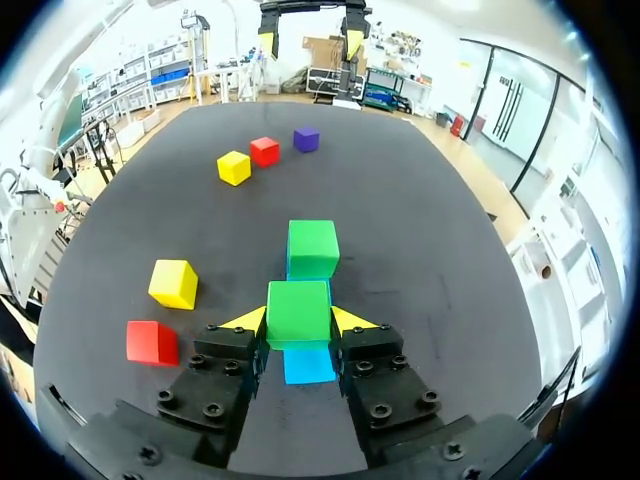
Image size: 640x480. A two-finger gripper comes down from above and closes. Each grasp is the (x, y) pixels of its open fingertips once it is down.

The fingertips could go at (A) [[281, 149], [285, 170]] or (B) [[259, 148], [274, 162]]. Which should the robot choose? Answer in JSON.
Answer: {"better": "B", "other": "slips"}

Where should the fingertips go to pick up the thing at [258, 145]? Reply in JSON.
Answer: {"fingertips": [[248, 160], [281, 153]]}

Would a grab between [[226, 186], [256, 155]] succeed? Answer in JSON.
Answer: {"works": false, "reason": "blocked"}

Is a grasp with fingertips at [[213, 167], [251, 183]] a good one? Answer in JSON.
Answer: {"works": true}

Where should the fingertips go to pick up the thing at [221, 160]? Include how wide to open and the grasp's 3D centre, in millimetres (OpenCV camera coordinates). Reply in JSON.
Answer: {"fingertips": [[216, 171], [253, 172]], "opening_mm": 52, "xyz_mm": [-93, -79, 254]}

